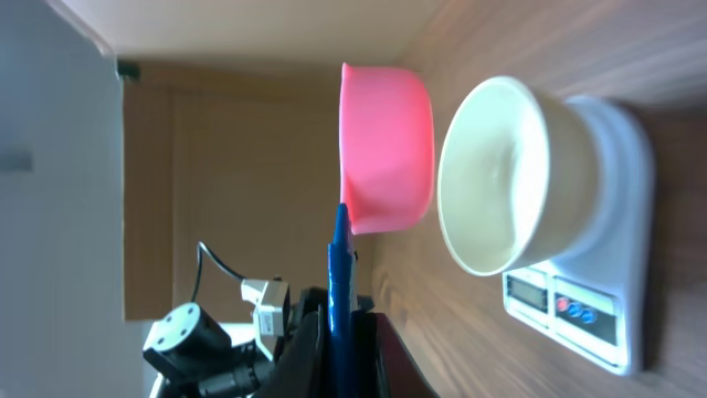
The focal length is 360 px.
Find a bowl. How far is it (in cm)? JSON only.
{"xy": [519, 161], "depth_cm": 35.5}
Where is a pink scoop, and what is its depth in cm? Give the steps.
Position in the image: (387, 132)
Endpoints: (340, 149), (433, 149)
Size in the image = 433 - 340 = 93 px
Physical size ≈ 3.4 cm
Depth = focal length · physical size / size in the image = 360 · 3.4 / 93 = 13.2 cm
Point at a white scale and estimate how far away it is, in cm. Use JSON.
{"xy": [572, 294], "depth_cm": 30.4}
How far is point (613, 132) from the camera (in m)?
0.264
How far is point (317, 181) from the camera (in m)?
1.074
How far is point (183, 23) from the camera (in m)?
0.805
